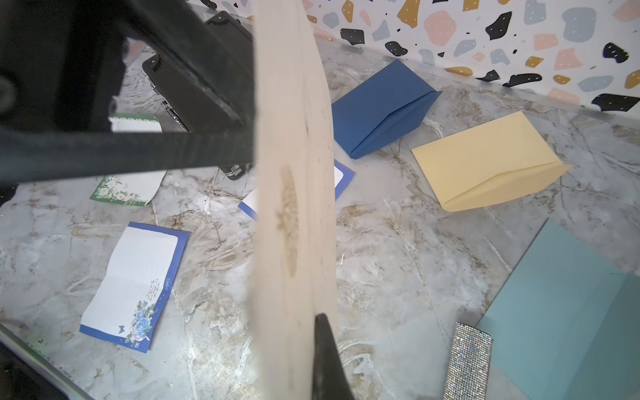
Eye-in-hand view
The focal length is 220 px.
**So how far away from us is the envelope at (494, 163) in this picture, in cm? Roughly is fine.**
38

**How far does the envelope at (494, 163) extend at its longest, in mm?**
216

